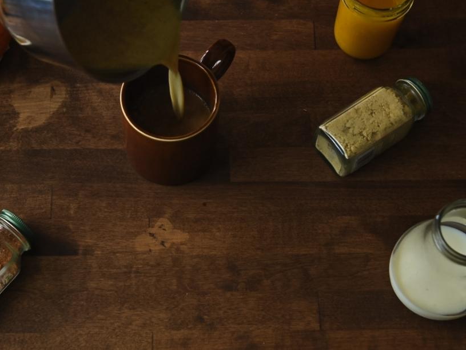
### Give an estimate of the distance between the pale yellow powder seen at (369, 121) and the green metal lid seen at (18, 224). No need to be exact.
31cm.

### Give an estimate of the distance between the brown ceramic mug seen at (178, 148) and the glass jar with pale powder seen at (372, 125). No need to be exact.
18cm.

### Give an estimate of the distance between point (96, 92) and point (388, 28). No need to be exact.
27cm.

